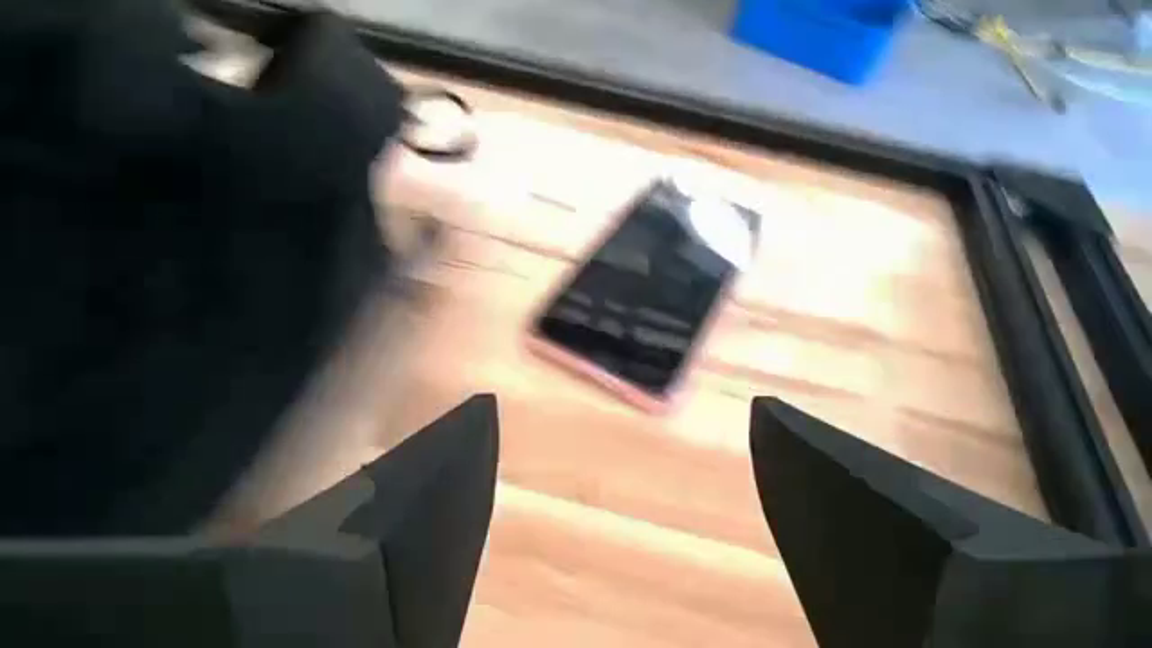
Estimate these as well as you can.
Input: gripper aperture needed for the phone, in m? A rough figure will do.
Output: 0.07
